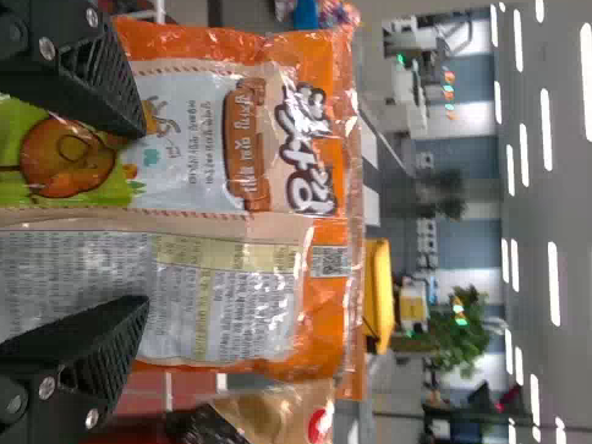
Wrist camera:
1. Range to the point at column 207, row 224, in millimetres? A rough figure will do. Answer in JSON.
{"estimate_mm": 157}
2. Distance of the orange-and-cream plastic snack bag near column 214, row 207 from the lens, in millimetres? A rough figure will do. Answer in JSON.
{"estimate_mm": 160}
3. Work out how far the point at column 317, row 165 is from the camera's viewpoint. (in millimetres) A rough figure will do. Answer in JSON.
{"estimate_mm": 172}
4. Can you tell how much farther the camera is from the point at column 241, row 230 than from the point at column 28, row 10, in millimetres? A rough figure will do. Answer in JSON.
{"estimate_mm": 50}
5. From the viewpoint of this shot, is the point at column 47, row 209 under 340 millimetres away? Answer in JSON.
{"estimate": true}
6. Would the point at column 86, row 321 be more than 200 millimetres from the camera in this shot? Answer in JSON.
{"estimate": false}
